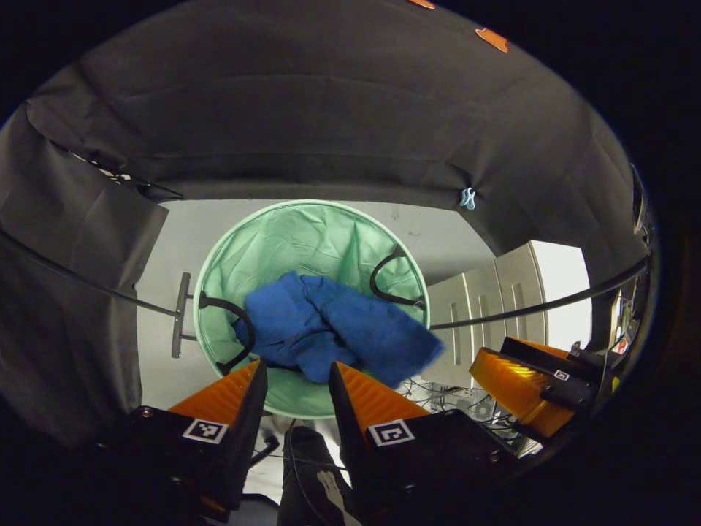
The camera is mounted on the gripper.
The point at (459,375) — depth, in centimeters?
58.9 cm
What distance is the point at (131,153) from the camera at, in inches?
15.8 in
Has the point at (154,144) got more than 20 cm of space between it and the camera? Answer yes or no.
yes
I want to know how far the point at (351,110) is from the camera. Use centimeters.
57.3 cm
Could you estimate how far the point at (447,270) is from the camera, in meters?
1.083 m
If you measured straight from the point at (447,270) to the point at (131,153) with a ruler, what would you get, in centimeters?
140.7 cm
